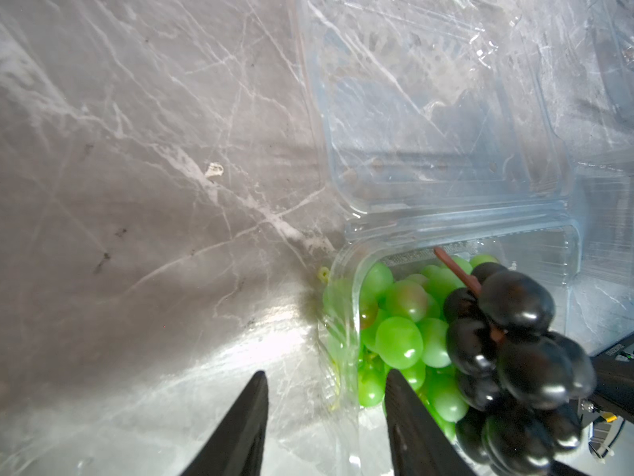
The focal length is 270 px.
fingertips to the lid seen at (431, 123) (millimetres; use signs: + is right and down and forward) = (+67, -70, +124)
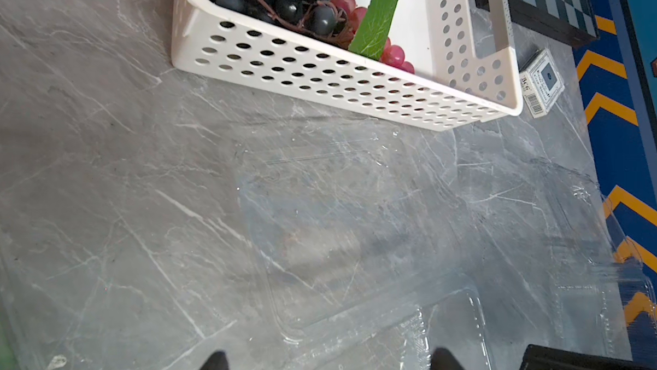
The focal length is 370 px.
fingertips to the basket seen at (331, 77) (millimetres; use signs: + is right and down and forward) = (-1, -23, +187)
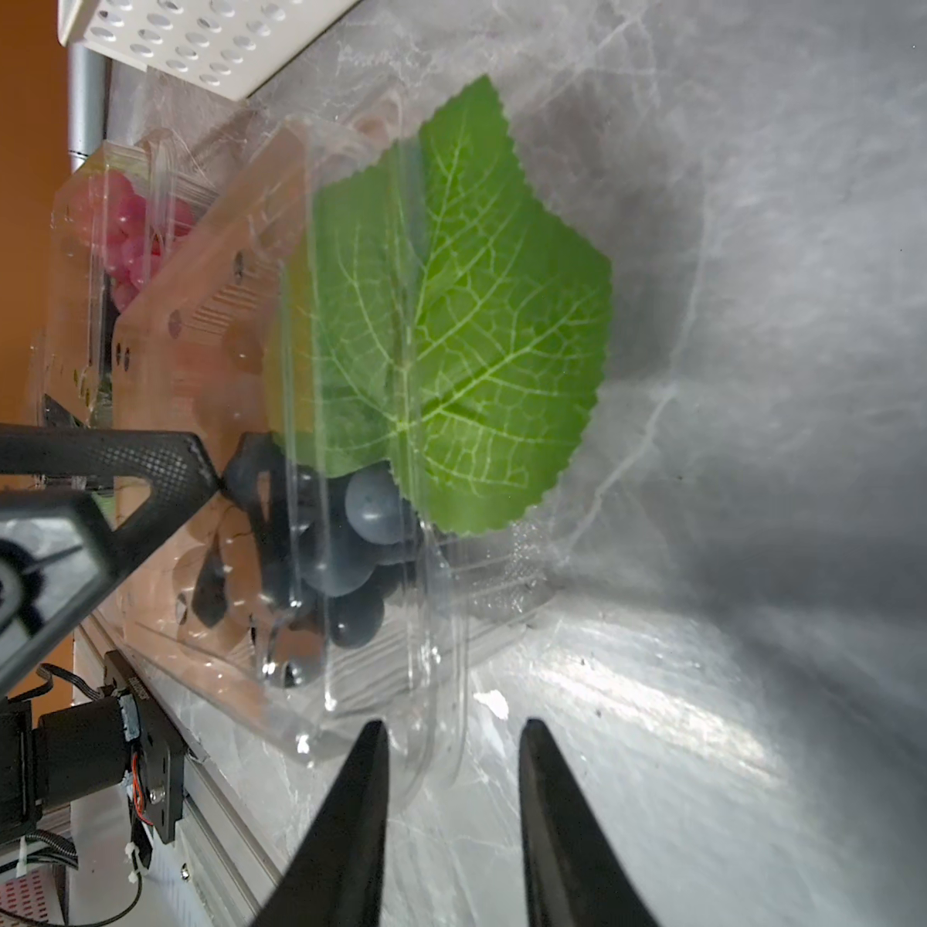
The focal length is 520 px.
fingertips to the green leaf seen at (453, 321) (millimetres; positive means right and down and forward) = (-1, -66, +29)
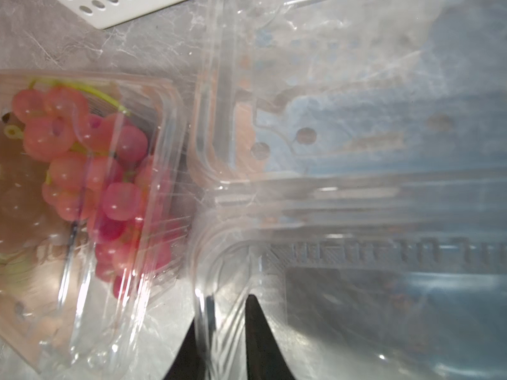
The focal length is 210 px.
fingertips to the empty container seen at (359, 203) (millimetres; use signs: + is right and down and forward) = (+70, -28, +37)
